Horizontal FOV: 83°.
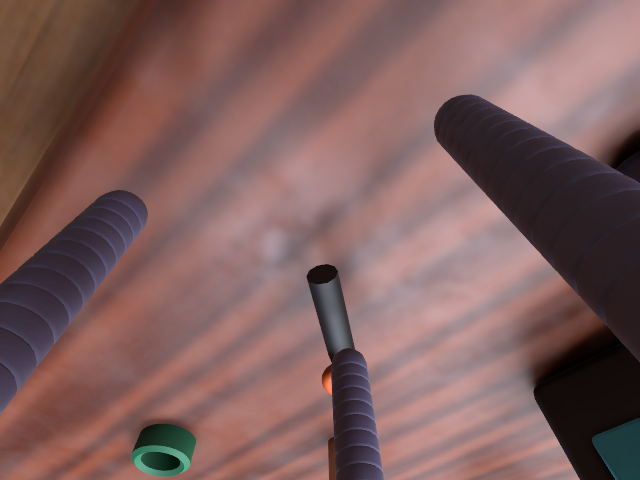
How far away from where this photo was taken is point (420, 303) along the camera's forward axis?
0.766 ft

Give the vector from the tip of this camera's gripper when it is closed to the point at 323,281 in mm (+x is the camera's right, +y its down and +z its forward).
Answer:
(6, 19, 34)

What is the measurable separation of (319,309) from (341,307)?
0.011 meters

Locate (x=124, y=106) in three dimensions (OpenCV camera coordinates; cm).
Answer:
(-9.0, -6.2, 16.7)

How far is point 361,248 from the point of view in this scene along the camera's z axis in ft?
0.690

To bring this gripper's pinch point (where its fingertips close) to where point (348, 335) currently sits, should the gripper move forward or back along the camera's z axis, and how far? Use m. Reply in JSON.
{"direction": "forward", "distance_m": 0.056}

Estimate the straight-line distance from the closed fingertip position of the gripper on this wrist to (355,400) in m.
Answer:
0.066

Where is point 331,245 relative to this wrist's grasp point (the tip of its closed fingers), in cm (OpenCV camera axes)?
(1.1, 0.3, 6.8)

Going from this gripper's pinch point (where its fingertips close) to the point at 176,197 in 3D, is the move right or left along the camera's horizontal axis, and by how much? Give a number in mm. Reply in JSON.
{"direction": "left", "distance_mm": 72}

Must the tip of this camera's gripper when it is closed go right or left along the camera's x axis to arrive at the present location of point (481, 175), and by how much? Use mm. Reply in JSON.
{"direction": "right", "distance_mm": 39}

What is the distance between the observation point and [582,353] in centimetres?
26.1

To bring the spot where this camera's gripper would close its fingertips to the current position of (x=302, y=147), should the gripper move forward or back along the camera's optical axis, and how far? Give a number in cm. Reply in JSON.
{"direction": "forward", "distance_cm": 3.7}

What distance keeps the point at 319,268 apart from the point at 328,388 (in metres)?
0.069

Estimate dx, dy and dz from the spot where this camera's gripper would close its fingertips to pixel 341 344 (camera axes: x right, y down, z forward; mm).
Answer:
(16, 56, 55)

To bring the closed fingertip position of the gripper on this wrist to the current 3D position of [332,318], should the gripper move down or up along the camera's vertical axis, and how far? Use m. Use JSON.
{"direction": "down", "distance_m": 0.040}

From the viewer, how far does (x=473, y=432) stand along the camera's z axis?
1.032 ft

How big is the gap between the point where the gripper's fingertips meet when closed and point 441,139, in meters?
0.061

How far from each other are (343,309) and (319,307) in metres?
0.013

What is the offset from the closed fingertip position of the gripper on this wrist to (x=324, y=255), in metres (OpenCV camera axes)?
(0.007, 0.008, 0.072)

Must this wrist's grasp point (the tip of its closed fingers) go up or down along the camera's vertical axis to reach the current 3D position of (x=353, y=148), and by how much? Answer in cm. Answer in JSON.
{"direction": "up", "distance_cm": 4.6}
